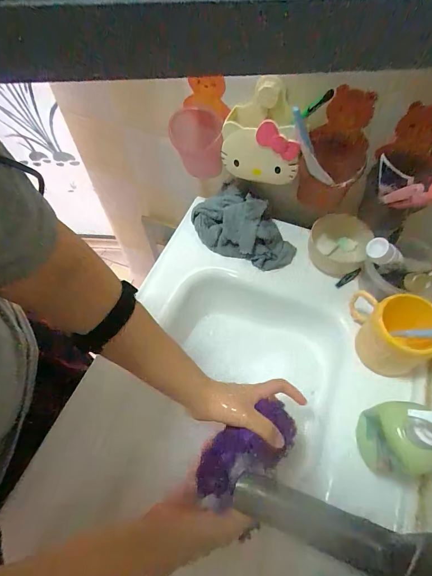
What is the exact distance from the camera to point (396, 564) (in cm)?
25.6

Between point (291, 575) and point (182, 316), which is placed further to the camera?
point (182, 316)

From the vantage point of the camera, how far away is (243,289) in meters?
0.582

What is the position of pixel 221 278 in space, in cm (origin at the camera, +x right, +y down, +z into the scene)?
(1.0, -1.7, 59.2)

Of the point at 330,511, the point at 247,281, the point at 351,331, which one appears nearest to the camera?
the point at 330,511

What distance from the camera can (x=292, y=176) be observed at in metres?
0.510

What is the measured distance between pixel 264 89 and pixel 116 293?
35.2cm

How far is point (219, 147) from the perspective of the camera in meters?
0.513

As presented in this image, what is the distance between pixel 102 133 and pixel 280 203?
0.419 metres

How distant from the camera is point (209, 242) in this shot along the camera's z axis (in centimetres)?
59.5

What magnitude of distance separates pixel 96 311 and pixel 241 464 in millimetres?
237

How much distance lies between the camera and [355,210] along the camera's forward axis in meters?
0.531

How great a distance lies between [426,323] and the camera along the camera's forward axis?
0.438 m

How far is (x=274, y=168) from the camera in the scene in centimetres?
51.0

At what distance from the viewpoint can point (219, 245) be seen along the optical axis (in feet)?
1.933

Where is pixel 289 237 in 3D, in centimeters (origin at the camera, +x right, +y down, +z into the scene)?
(14.9, -10.2, 63.5)

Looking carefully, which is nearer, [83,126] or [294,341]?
[294,341]

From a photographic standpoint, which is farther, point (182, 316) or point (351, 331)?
point (182, 316)

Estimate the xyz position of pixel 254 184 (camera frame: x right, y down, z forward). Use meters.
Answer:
(0.068, -0.182, 0.557)

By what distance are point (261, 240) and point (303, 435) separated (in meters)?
0.336

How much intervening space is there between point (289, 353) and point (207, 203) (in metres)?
0.306

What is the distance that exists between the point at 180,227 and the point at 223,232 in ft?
0.283

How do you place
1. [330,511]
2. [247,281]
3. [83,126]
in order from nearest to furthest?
[330,511] → [247,281] → [83,126]
